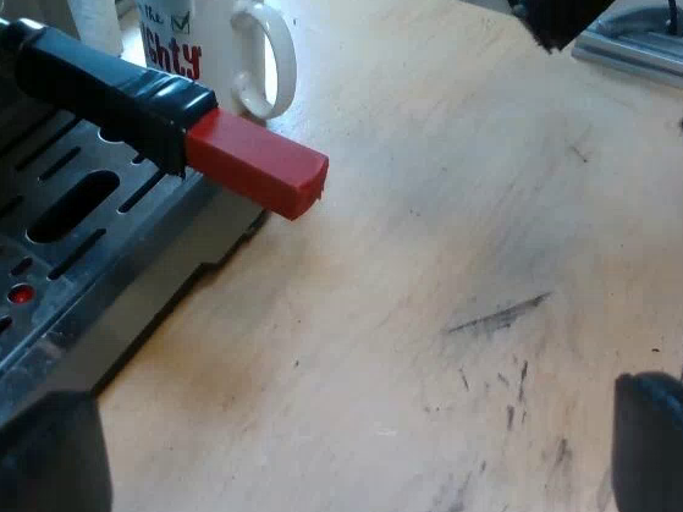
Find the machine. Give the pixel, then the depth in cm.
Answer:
[12, 266], 33.2 cm

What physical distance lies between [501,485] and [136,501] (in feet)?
0.532

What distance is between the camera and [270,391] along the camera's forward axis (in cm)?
36.2

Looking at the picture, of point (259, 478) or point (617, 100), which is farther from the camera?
point (617, 100)

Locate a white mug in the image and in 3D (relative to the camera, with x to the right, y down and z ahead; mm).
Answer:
[214,28], at (-77, -138, 457)

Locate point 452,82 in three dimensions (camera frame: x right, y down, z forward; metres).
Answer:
(0.083, -0.129, 0.557)

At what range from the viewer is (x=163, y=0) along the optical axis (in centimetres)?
44.6

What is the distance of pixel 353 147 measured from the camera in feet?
1.630

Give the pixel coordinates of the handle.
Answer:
(124, 89)

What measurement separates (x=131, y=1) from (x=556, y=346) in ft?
1.394

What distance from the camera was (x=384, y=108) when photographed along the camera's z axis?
0.530m

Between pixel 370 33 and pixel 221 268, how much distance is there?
27.5 cm

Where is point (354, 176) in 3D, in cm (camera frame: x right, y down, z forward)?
(0.9, -5.1, 47.7)

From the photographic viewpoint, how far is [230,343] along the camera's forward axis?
0.380m

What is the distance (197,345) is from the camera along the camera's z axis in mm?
378

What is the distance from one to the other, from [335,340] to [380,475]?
0.078m

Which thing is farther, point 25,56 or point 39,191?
point 39,191

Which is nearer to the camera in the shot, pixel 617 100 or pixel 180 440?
pixel 180 440

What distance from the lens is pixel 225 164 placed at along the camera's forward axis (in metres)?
0.251

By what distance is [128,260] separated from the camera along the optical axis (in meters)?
0.341
